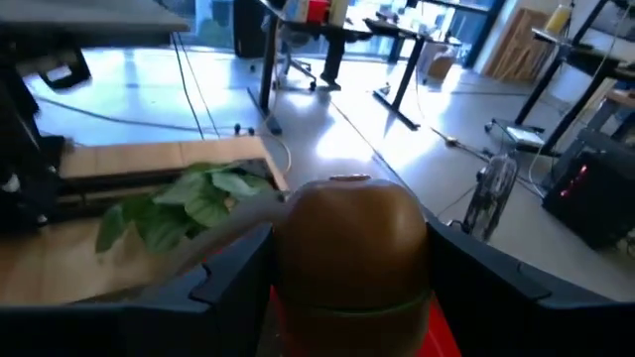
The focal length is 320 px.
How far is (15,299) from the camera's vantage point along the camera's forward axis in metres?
0.351

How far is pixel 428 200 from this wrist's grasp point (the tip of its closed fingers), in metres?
2.150

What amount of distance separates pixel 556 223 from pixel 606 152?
0.577m

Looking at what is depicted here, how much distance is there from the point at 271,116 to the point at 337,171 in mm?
761

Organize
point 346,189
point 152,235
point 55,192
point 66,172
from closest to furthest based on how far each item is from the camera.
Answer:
point 346,189 → point 152,235 → point 55,192 → point 66,172

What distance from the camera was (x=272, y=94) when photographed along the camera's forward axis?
2.840 meters

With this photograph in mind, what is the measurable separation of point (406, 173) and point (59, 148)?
2.108 meters

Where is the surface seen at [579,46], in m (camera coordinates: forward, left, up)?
(2.482, -1.985, 1.035)

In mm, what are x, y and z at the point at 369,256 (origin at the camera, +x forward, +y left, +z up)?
(84, -12, -20)

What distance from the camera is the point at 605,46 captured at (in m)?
2.382

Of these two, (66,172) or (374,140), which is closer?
(66,172)

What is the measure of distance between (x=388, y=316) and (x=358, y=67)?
4237 mm

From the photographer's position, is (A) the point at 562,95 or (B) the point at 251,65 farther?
(A) the point at 562,95

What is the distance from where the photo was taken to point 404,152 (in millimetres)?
2595

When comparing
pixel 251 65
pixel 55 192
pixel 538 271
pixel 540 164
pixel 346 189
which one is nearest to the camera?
pixel 538 271

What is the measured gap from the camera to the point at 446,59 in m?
4.310

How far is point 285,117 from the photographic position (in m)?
2.623

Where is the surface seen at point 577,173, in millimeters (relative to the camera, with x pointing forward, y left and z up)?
(2238, -1776, 45)

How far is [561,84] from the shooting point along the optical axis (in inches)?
154.77

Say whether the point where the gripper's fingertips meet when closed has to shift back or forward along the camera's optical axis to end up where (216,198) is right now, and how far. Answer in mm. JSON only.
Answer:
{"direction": "forward", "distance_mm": 249}

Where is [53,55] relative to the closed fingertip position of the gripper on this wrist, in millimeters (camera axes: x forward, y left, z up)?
(172, 249, 128)

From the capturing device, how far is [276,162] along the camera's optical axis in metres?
2.120

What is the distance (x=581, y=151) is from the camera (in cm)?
222.3

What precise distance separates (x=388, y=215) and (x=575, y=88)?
486.4cm

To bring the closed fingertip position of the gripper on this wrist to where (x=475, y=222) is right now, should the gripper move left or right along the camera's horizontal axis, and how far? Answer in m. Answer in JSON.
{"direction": "right", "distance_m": 0.759}

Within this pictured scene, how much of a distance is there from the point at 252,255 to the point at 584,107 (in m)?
3.622

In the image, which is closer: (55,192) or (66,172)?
(55,192)
